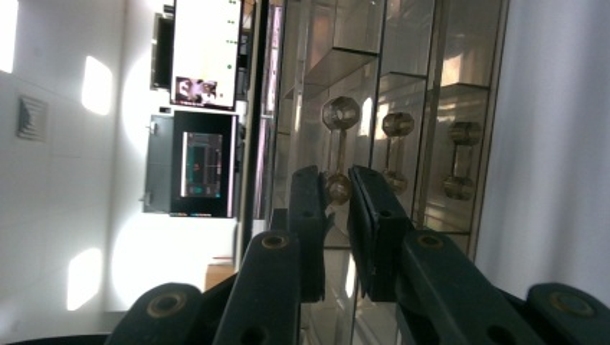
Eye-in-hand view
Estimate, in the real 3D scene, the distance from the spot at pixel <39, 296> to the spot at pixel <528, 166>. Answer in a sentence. The Euclidean distance from the spot at pixel <39, 296> to the spot at pixel <528, 166> measures 330.8 cm.
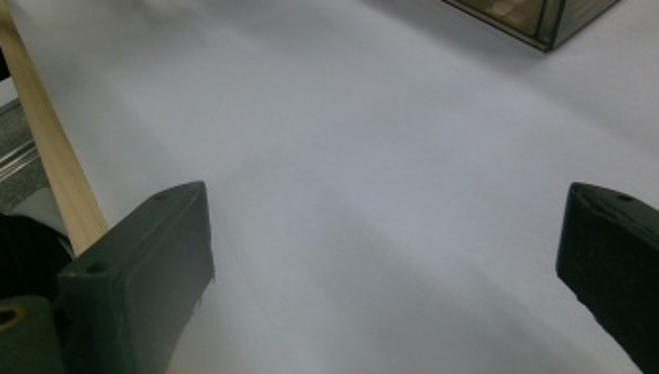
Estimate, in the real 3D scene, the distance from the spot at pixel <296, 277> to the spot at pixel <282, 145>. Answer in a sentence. The Euclidean distance from the spot at pixel <296, 277> to the spot at pixel <282, 145> measures 5.8 cm.
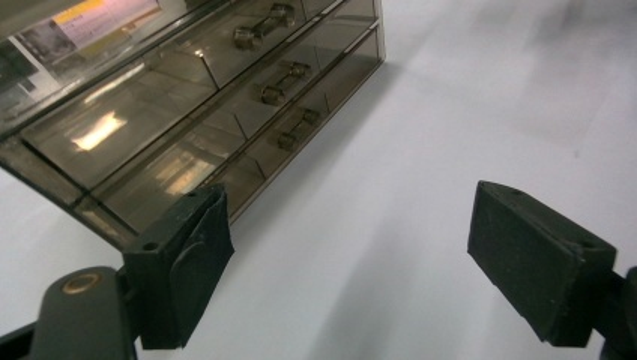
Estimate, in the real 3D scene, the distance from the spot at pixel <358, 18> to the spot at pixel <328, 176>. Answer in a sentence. The Euclidean distance from the spot at pixel <358, 18> to the spot at pixel <328, 176> measures 11.2 cm.
